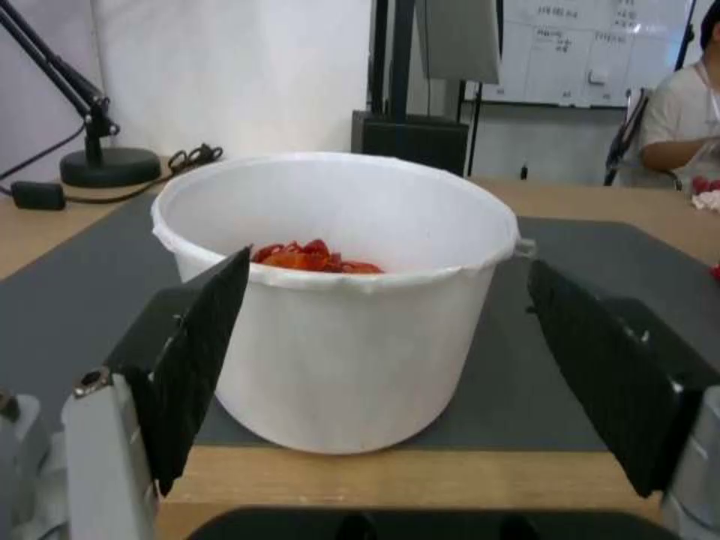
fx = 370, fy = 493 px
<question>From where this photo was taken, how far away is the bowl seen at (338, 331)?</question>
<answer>Looks like 17 cm.</answer>
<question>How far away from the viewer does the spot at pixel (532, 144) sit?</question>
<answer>About 288 cm.</answer>
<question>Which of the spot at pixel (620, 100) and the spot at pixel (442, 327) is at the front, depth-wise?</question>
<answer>That would be the spot at pixel (442, 327).</answer>
